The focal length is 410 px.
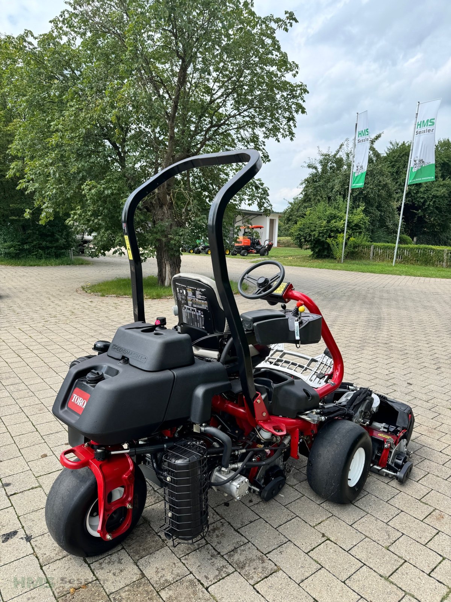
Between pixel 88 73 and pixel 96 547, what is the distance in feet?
31.3

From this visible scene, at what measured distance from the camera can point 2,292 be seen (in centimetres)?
1032

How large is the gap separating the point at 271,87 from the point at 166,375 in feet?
31.4

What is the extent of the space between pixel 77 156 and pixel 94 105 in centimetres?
123

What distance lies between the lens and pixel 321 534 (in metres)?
2.28

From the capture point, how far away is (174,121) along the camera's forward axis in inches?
368

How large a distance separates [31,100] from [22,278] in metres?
5.52

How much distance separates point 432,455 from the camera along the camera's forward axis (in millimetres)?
3188

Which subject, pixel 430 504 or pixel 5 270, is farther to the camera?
pixel 5 270

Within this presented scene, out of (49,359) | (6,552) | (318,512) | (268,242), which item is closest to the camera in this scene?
(6,552)

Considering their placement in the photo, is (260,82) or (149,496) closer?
(149,496)

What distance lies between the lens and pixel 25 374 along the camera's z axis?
15.0 feet

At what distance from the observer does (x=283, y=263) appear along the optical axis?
21.6 m

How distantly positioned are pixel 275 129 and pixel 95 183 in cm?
483

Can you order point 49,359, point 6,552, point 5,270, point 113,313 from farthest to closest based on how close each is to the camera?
point 5,270
point 113,313
point 49,359
point 6,552

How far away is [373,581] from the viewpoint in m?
1.97

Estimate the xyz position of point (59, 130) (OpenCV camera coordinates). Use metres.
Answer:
(-3.85, -3.93, 9.55)

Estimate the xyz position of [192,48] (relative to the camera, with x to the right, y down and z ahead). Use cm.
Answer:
(-69, -525, 861)

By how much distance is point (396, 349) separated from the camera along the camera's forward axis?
6.12 meters

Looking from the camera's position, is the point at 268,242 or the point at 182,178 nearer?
the point at 182,178

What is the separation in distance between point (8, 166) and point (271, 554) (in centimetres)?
1628

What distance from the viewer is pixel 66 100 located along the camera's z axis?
9.42m

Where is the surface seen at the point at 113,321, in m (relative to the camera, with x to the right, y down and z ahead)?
(-2.01, 0.37, 7.39)
